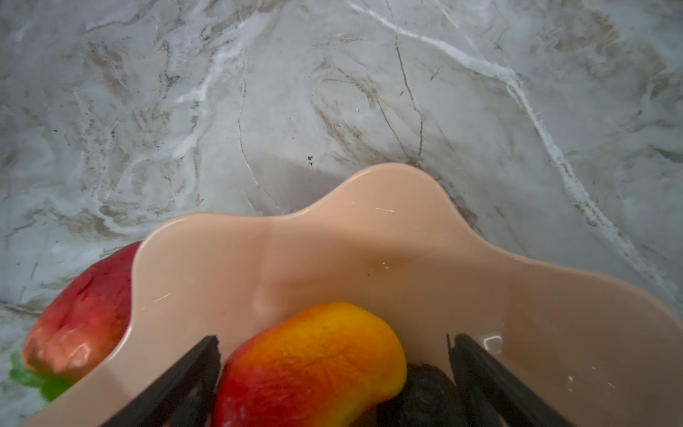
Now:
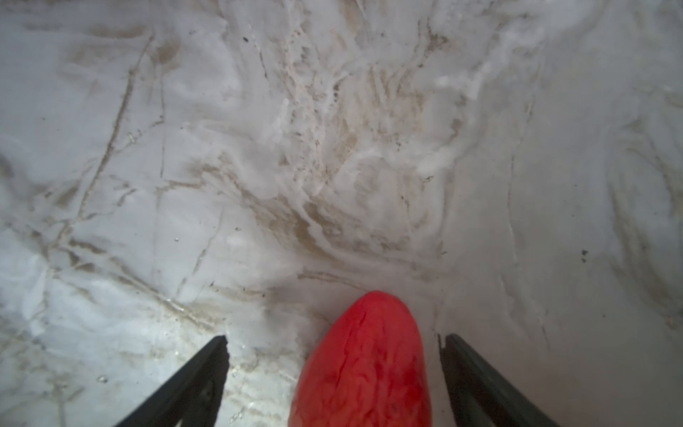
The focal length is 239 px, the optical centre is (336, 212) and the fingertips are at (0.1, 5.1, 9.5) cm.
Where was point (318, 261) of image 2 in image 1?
[112, 240]
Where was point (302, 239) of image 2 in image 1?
[100, 231]
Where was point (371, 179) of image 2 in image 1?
[142, 175]
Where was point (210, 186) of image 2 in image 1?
[39, 221]
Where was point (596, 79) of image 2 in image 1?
[286, 52]
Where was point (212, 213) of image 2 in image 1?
[41, 238]
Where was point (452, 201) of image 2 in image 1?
[201, 165]
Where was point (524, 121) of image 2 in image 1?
[241, 97]
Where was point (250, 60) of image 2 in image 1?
[59, 140]
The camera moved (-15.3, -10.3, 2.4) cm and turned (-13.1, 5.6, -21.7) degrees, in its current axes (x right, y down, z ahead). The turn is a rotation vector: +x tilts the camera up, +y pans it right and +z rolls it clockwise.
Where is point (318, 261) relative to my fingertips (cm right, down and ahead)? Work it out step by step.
Same point in image 1: (112, 240)
Lens distortion: small
With the camera's turn undone = (112, 240) rotated by (13.1, -5.6, 21.7) degrees = (70, 83)
Shift in x = 70 - 318 = -248 px
Pixels from centre = 70 - 336 = -266 px
Depth = (focal length · move right - pixels from centre · move ahead) / shift = (239 · (-15.3) - (-266) · 2.4) / (-248) = (-3656.7 - (-638.4)) / (-248) = -3018.3 / (-248) = 12.2 cm
Right of the camera ≈ -0.9 cm
Down from the camera ≈ 2.3 cm
From the fingertips = (right, down, depth) - fingertips = (-0.9, 2.3, 12.2) - (0.1, 5.1, 9.5) = (-1.0, -2.8, 2.7) cm
Would closing now pinch that exact spot? no
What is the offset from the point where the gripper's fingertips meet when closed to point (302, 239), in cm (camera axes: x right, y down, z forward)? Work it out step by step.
Same point in image 1: (100, 231)
Lens distortion: small
With the camera's turn undone = (100, 231) rotated by (13.1, -5.6, 21.7) degrees = (56, 67)
Shift in x = 56 - 302 = -246 px
Pixels from centre = 56 - 336 = -280 px
Depth = (focal length · move right - pixels from centre · move ahead) / shift = (239 · (-15.3) - (-280) · 2.4) / (-246) = (-3656.7 - (-672)) / (-246) = -2984.7 / (-246) = 12.1 cm
Right of the camera = (x - centre x) · depth / focal length = (302 - 336) · 12.1 / 239 = -1.7 cm
Down from the camera = (y - centre y) · depth / focal length = (239 - 212) · 12.1 / 239 = 1.4 cm
From the fingertips = (right, down, depth) - fingertips = (-1.7, 1.4, 12.1) - (0.1, 5.1, 9.5) = (-1.8, -3.7, 2.6) cm
Would closing now pinch that exact spot? no
